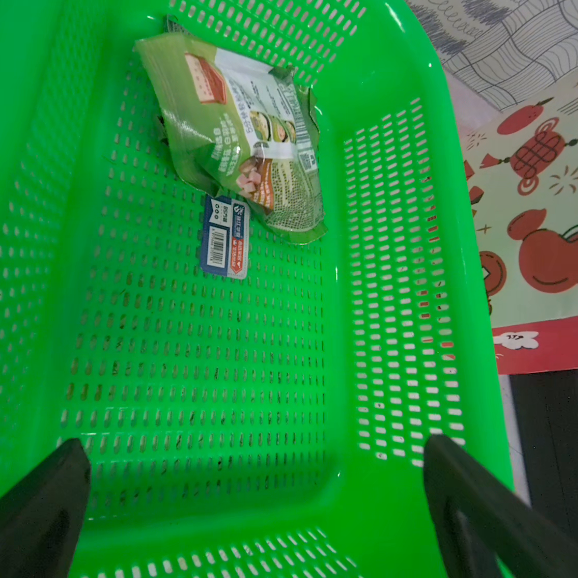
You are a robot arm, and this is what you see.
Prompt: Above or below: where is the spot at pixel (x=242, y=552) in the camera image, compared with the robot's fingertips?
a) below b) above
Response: a) below

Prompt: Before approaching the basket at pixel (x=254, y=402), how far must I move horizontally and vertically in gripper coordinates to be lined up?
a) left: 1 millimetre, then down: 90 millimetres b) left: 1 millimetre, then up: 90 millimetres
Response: a) left: 1 millimetre, then down: 90 millimetres

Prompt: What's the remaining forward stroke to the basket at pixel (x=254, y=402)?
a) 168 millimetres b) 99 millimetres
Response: b) 99 millimetres

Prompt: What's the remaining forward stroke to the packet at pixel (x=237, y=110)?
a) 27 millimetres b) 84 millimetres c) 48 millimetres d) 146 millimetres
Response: d) 146 millimetres

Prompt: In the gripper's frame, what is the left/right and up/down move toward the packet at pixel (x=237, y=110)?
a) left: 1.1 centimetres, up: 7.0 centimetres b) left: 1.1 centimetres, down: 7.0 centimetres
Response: a) left: 1.1 centimetres, up: 7.0 centimetres

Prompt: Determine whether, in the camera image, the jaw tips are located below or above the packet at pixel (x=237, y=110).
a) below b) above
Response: a) below

